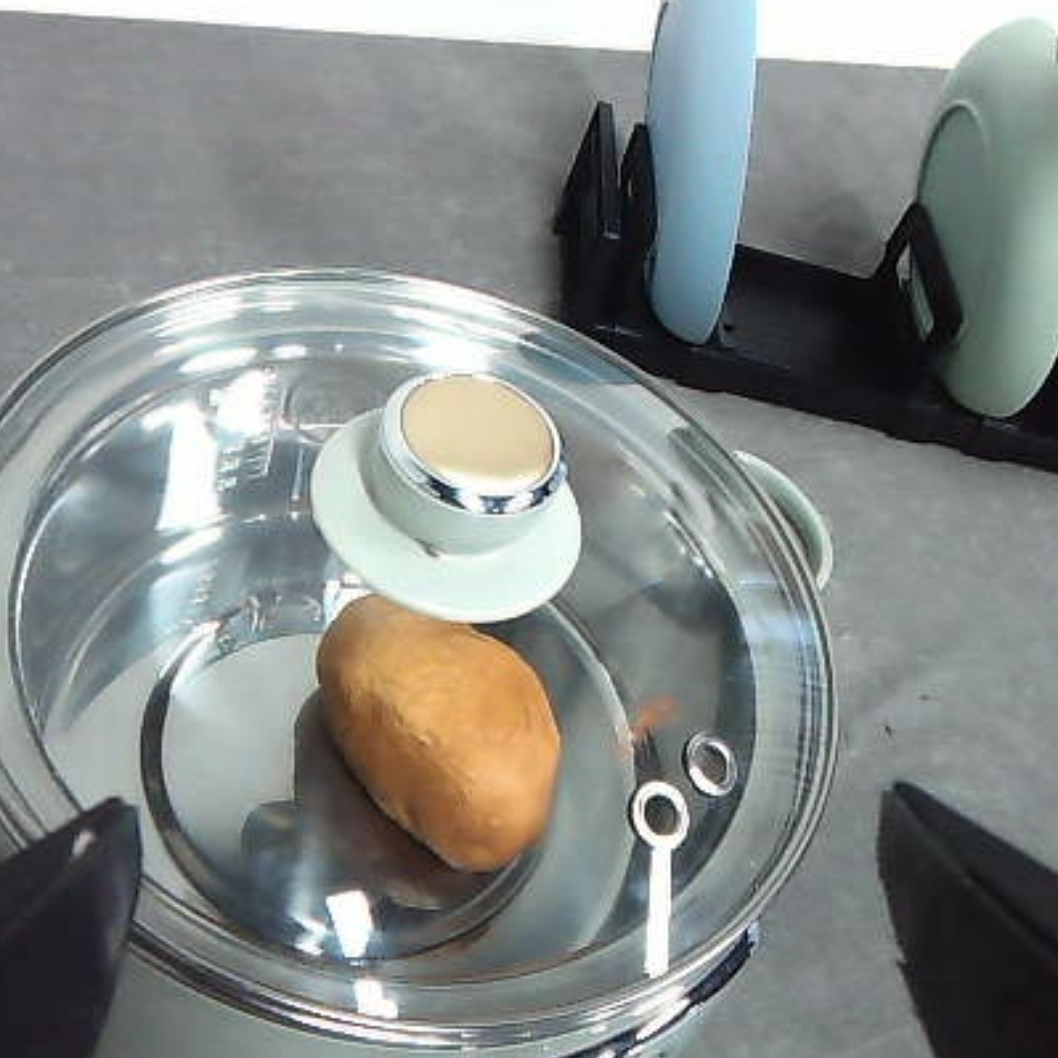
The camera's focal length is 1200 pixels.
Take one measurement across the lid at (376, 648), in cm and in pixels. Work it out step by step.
True size ≈ 23.5 cm
Edge pixels: (50, 356), (715, 953)
Apparent size = √((715 - 50)² + (953 - 356)²) = 894 px
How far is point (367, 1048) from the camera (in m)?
0.252
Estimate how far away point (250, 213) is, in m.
0.633
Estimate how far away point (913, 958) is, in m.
0.117
